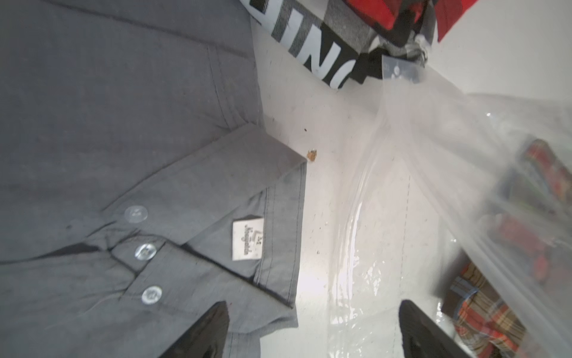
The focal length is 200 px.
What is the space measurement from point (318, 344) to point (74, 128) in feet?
0.906

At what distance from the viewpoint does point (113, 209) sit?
0.130 meters

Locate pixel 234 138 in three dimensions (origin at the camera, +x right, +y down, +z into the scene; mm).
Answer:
(-44, -32, 151)

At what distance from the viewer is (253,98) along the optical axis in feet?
0.516

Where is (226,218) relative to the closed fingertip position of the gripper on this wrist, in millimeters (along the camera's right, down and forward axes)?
(-52, -25, 62)

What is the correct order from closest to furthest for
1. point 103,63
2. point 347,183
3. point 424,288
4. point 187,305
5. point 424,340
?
point 424,340
point 103,63
point 187,305
point 347,183
point 424,288

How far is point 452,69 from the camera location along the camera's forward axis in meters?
0.237

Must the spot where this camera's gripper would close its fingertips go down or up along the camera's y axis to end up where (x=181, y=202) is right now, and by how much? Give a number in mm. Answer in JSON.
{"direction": "up", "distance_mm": 38}

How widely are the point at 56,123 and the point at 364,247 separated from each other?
0.264 m

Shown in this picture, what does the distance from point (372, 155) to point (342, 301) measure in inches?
6.11

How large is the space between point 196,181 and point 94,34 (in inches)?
3.99

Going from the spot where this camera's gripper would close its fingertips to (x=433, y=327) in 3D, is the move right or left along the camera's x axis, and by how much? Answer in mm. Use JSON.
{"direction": "right", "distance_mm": 49}

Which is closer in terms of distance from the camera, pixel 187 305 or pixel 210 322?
pixel 210 322

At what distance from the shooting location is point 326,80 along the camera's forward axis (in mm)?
158

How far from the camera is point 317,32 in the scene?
0.137 meters

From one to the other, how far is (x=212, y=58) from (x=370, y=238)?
0.218 meters

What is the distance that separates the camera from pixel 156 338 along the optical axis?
14.9 cm

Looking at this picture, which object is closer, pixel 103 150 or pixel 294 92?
pixel 103 150

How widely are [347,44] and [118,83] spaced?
15.5 cm

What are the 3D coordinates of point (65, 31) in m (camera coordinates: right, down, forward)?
(-0.134, -0.083, 0.117)

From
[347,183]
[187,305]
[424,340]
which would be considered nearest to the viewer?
[424,340]

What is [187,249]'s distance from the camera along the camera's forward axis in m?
0.154

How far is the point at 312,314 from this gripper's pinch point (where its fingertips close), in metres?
0.144

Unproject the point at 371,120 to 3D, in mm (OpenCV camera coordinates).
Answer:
(79, -60, 202)

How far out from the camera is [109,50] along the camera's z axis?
0.126 metres

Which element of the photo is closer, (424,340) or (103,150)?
(424,340)

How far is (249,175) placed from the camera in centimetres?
15.3
